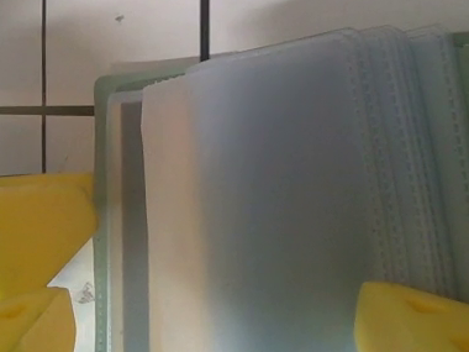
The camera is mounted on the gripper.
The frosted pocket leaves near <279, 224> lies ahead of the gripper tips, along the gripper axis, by 0.3 in.
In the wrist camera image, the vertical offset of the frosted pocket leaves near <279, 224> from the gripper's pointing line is 0.6 in up.
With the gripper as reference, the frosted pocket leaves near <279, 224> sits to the right.
